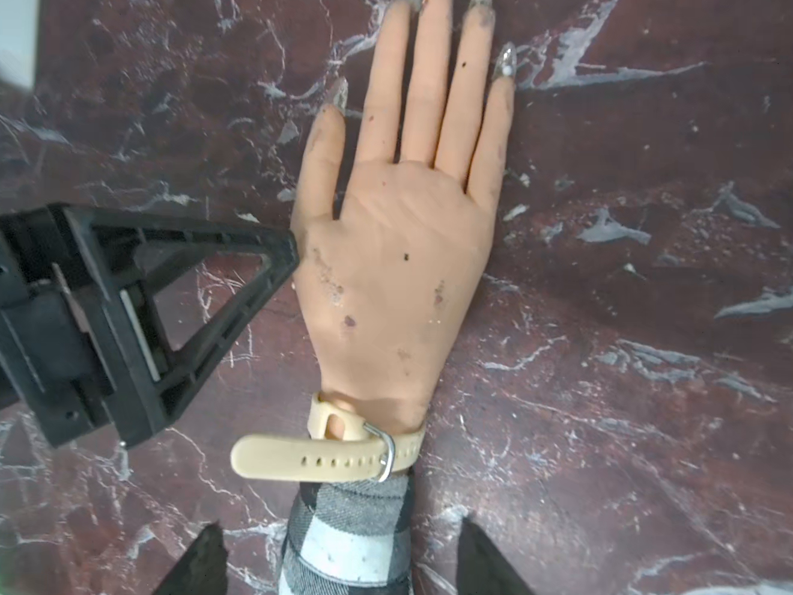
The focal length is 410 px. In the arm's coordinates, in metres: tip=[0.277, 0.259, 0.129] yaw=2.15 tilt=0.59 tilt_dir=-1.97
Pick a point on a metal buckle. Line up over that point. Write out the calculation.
Metal buckle: pixel (385, 455)
Spot straight below the gripper: (405, 449)
Error right in the image ≈ -0.006 m
Error up in the image ≈ -0.001 m
Image right, in the arm's axes = (cos(yaw), sin(yaw)) = (cos(2.15), sin(2.15)) = (-0.547, 0.837)
Image up, in the arm's axes = (-sin(yaw), cos(yaw)) = (-0.837, -0.547)
Move = error right · image right + error up · image up = -0.006 · (-0.547, 0.837) + (-0.001) · (-0.837, -0.547) = (0.004, -0.004) m
Target = tip + move = (0.277, 0.259) + (0.004, -0.004) = (0.281, 0.255) m
Length of the move = √(0.004² + (-0.004)²) = 0.006 m
Lined up already (within 0.02 m)? 0.006 < 0.02, so yes
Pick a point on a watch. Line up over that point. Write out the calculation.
Watch: pixel (328, 455)
Spot straight below the gripper: (405, 449)
Error right in the image ≈ -0.022 m
Error up in the image ≈ 0.003 m
Image right, in the arm's axes = (cos(yaw), sin(yaw)) = (cos(2.15), sin(2.15)) = (-0.547, 0.837)
Image up, in the arm's axes = (-sin(yaw), cos(yaw)) = (-0.837, -0.547)
Move = error right · image right + error up · image up = -0.022 · (-0.547, 0.837) + 0.003 · (-0.837, -0.547) = (0.010, -0.020) m
Target = tip + move = (0.277, 0.259) + (0.010, -0.020) = (0.287, 0.239) m
Length of the move = √(0.010² + (-0.020)²) = 0.022 m
Lined up already (within 0.02 m)? 0.022 ≥ 0.02, so no
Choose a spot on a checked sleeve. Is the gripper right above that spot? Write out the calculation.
Checked sleeve: pixel (352, 582)
Spot straight below the gripper: (405, 449)
Error right in the image ≈ -0.018 m
Error up in the image ≈ -0.048 m
Image right, in the arm's axes = (cos(yaw), sin(yaw)) = (cos(2.15), sin(2.15)) = (-0.547, 0.837)
Image up, in the arm's axes = (-sin(yaw), cos(yaw)) = (-0.837, -0.547)
Move = error right · image right + error up · image up = -0.018 · (-0.547, 0.837) + (-0.048) · (-0.837, -0.547) = (0.050, 0.011) m
Target = tip + move = (0.277, 0.259) + (0.050, 0.011) = (0.327, 0.270) m
Length of the move = √(0.050² + 0.011²) = 0.051 m
Lined up (within 0.02 m)? 0.051 ≥ 0.02, so no
